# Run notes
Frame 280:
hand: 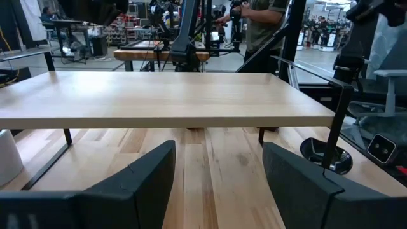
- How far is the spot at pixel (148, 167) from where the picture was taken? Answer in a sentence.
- I'd estimate 73 mm.
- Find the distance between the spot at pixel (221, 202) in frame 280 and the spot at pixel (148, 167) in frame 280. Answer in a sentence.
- I'd say 262 mm.
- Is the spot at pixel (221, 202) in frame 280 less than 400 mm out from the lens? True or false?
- True.
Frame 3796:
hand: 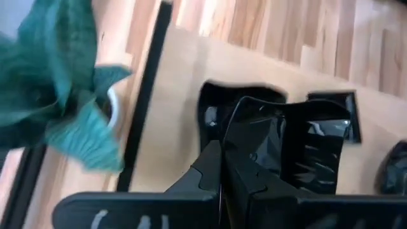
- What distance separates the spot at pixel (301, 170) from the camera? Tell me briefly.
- Estimated at 126 mm.
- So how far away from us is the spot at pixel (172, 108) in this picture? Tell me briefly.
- About 209 mm from the camera.
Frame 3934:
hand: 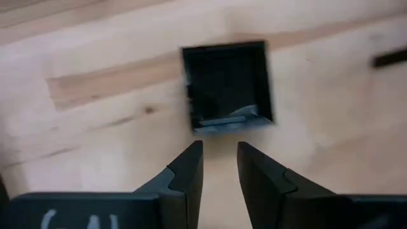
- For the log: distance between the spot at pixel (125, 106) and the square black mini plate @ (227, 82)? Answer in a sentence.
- My estimate is 80 mm.
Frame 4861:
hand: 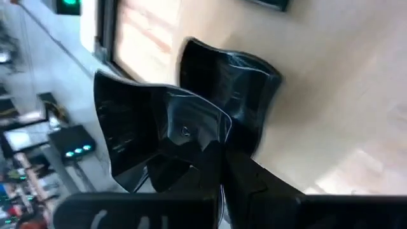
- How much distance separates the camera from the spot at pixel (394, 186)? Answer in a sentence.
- It's about 140 mm away.
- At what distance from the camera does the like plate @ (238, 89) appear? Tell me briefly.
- 164 mm.
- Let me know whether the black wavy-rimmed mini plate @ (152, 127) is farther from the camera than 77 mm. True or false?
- True.
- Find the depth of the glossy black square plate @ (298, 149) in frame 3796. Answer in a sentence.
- The camera is 128 mm from the glossy black square plate @ (298, 149) in frame 3796.
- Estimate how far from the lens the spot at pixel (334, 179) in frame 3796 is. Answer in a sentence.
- I'd say 126 mm.
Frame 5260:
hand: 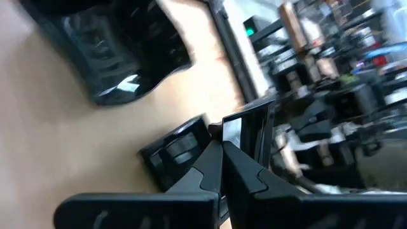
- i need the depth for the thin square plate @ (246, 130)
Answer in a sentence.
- I'd say 120 mm.
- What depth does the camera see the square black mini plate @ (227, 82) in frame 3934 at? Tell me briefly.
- Maybe 159 mm.
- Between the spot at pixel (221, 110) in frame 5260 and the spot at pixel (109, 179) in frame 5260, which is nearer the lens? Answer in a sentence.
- The spot at pixel (109, 179) in frame 5260 is in front.
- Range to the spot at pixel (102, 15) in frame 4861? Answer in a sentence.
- I'd estimate 534 mm.
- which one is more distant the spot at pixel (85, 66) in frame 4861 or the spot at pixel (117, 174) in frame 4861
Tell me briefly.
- Looks like the spot at pixel (85, 66) in frame 4861.
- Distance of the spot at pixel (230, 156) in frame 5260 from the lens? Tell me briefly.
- 86 mm, roughly.
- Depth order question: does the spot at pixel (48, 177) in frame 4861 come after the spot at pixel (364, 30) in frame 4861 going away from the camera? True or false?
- True.
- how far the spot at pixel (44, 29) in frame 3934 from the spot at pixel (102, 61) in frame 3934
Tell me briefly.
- Estimated: 46 mm.
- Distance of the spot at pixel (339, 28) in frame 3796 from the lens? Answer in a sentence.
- The spot at pixel (339, 28) in frame 3796 sits about 474 mm away.
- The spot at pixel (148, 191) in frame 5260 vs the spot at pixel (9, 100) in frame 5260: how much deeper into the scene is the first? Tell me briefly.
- Around 43 mm deeper.
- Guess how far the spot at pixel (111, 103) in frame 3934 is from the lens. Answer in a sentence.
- That's 155 mm.
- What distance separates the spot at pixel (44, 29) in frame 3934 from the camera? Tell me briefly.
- Around 148 mm.
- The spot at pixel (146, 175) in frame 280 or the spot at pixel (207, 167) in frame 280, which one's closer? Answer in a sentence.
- The spot at pixel (146, 175) in frame 280 is closest.
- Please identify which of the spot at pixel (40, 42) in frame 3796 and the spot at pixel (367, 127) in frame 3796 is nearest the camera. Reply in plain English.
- The spot at pixel (40, 42) in frame 3796, by the look of it.
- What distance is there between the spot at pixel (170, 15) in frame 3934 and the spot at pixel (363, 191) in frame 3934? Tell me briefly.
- ~224 mm
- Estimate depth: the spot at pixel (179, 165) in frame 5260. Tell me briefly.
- Maybe 154 mm.
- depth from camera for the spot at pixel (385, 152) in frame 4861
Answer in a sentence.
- It's roughly 138 mm from the lens.
